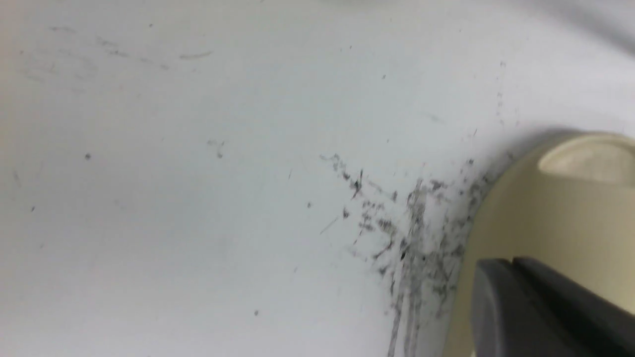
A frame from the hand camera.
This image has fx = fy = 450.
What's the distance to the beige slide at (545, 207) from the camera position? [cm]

approximately 26.7 cm

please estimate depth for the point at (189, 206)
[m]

approximately 0.340 m

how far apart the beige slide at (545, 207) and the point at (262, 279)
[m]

approximately 0.196 m

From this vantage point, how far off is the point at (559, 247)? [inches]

approximately 9.9 in

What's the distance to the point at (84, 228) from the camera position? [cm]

approximately 34.8 cm

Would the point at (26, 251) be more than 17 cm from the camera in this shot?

yes

